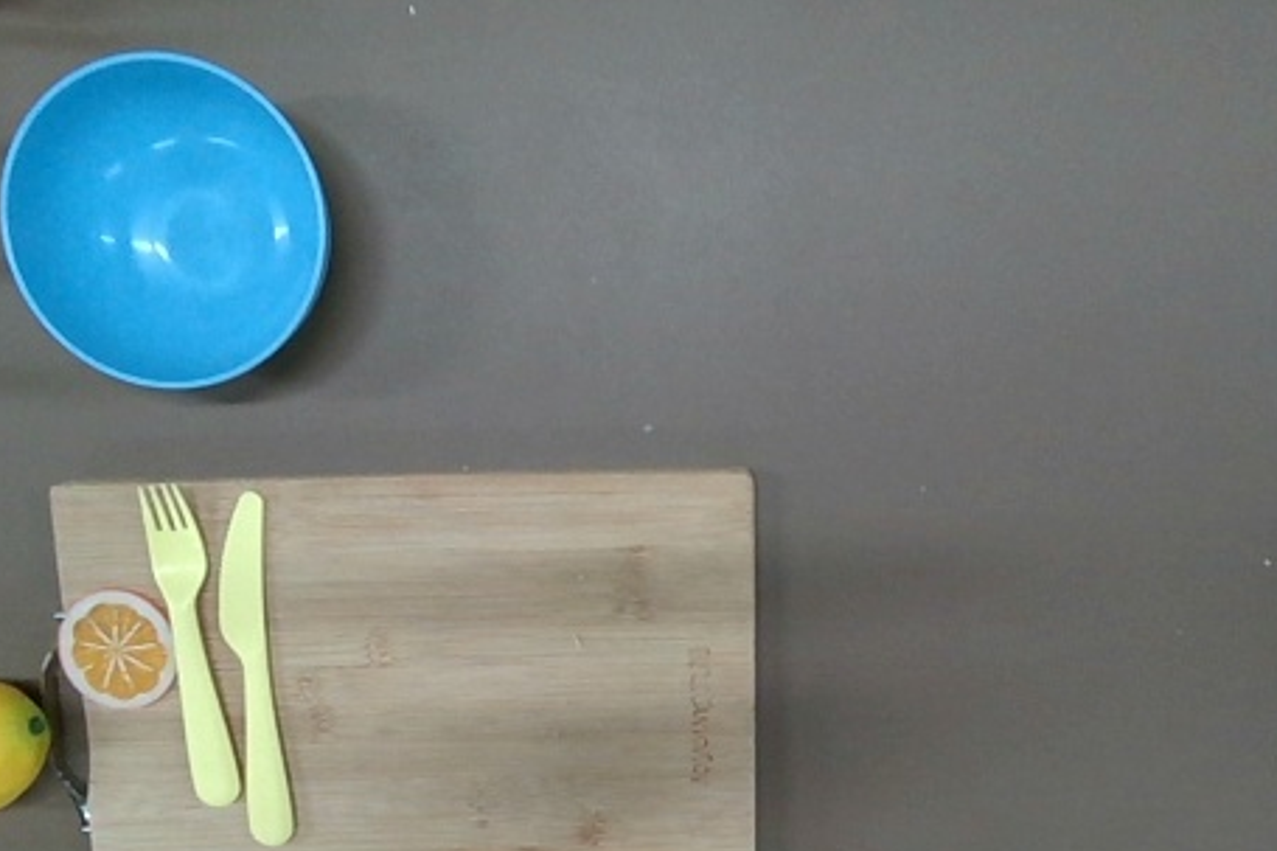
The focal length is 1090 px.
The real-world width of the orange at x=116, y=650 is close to 55 millimetres.
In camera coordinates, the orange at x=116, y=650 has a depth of 515 millimetres.
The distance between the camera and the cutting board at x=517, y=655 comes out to 521 millimetres.
